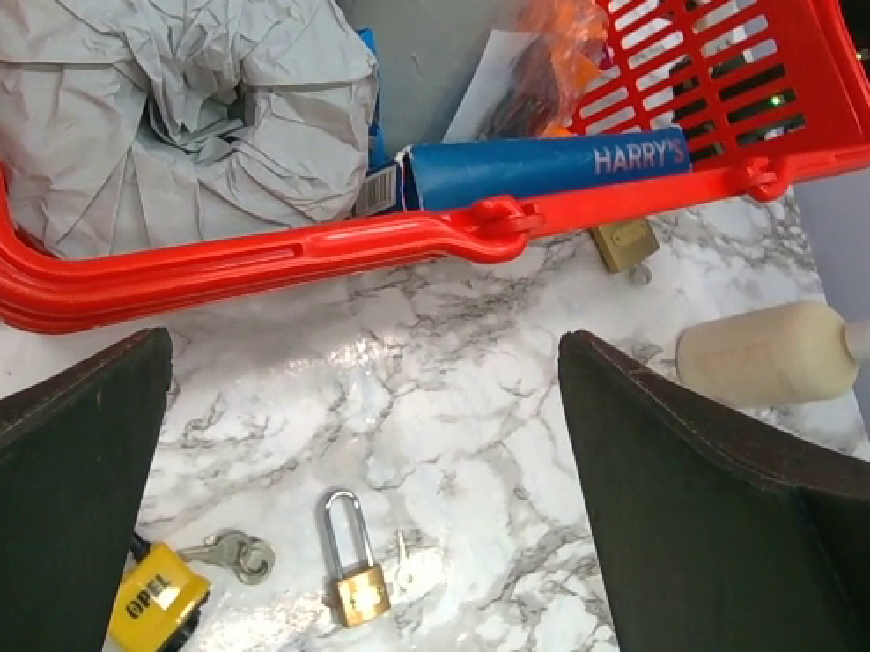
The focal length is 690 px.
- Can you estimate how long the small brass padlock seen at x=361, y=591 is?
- approximately 7.5 cm
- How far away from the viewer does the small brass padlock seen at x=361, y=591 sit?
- approximately 39.7 cm
